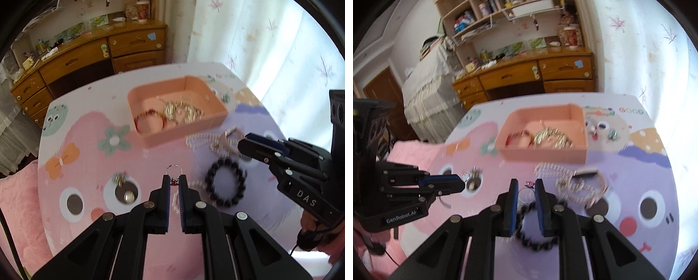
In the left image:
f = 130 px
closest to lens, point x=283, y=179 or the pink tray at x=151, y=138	point x=283, y=179
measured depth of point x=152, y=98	30.0 cm
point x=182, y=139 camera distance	25.8 cm
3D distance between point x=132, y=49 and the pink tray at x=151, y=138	71.7 cm
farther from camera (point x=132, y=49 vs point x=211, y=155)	point x=132, y=49
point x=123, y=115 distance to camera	27.5 cm
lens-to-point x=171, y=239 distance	17.4 cm
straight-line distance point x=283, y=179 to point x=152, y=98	29.7 cm
